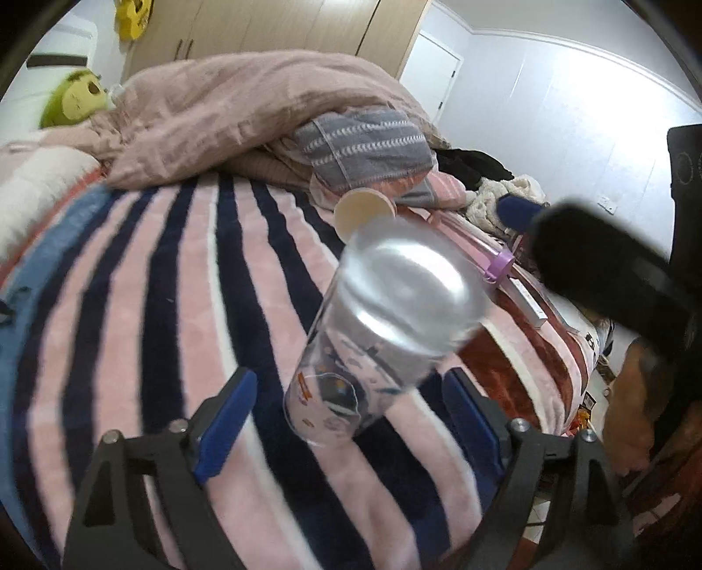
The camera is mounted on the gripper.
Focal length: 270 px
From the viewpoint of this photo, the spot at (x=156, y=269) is 20.9 cm away.
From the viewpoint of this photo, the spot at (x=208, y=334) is 18.3 cm away.
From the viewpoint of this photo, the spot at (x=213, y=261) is 24.7 cm away.
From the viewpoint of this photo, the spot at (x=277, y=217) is 36.4 cm away.
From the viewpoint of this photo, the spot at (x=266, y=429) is 14.8 cm away.
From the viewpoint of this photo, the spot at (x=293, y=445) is 14.8 cm away.
